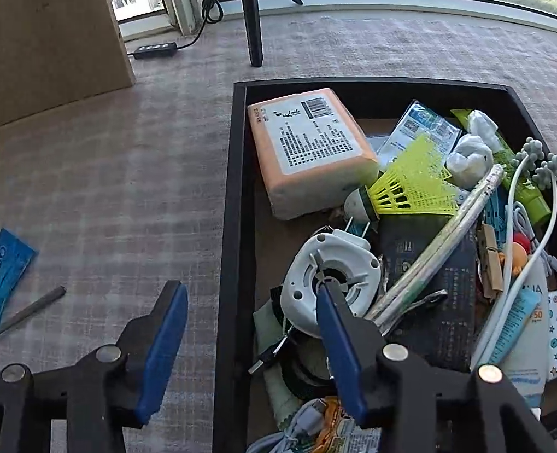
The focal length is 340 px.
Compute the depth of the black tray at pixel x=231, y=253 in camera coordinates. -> 22.5 cm.
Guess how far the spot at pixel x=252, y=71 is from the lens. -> 38.6 cm.
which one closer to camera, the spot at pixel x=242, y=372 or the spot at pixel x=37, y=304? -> The spot at pixel x=242, y=372.
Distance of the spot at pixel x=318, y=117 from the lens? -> 27.2 cm.
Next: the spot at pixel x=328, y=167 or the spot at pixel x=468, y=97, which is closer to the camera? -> The spot at pixel x=328, y=167.
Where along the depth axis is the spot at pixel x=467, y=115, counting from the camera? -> 30.9 cm.
